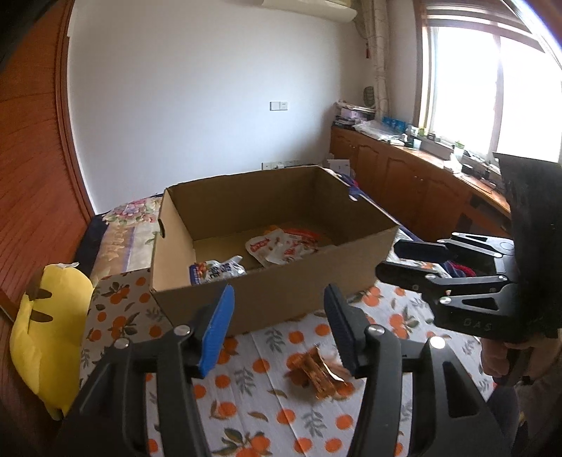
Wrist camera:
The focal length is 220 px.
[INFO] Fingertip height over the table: 15.9 cm.
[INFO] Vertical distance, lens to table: 26.5 cm.
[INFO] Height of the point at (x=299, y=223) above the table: 0.0 cm.
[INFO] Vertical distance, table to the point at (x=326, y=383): 1.6 cm.
